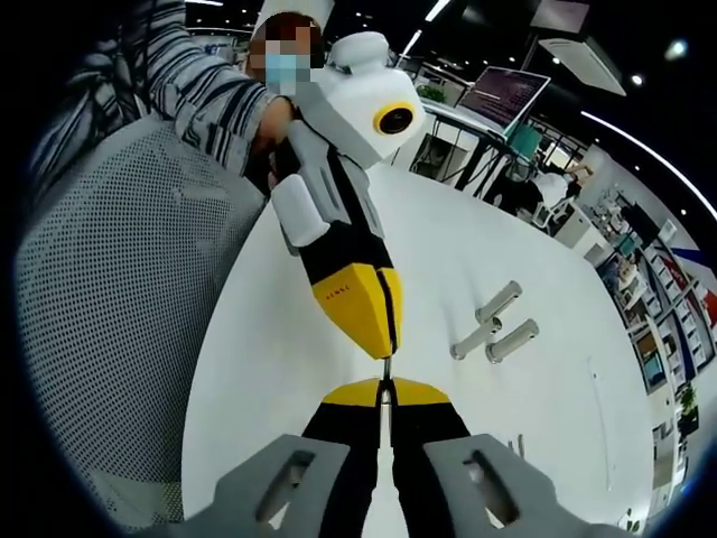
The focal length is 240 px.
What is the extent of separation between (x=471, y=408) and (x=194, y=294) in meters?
0.29

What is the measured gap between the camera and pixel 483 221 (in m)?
0.47

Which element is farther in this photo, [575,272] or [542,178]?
[542,178]

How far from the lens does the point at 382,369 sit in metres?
0.19

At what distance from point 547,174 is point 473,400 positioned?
8.684 ft

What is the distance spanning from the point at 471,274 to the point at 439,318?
11.2cm

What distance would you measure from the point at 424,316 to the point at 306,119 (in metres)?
0.21

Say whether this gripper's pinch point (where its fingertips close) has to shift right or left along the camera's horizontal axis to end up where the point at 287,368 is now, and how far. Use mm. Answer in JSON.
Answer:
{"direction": "left", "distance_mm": 70}

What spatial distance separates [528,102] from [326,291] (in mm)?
670

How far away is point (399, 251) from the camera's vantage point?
0.30 m

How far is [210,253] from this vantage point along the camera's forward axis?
20.3cm

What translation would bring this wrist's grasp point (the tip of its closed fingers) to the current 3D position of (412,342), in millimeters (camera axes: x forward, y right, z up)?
(92, 35, -4)

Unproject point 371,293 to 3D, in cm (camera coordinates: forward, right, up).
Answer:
(10.4, 0.0, -0.9)

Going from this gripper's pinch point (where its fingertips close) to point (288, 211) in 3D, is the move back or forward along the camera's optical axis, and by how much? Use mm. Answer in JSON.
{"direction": "back", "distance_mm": 26}

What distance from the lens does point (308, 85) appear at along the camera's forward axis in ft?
0.33

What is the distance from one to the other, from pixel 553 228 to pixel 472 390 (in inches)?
141.74

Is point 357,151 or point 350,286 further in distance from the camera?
point 357,151

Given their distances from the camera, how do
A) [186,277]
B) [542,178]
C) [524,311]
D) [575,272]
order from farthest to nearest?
1. [542,178]
2. [575,272]
3. [524,311]
4. [186,277]

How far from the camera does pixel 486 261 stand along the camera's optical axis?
1.176 feet

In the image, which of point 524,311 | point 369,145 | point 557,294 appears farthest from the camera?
point 557,294

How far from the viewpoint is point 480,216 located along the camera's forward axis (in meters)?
0.47

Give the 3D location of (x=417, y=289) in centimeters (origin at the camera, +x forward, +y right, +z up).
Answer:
(26.5, 5.1, -1.8)

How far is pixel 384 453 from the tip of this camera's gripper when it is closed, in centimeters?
7.6

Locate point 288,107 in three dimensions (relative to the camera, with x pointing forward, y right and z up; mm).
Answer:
(115, -52, 104)

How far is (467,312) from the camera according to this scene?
269mm

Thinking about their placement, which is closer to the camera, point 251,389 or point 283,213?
point 283,213

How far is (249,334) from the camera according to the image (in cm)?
17.1
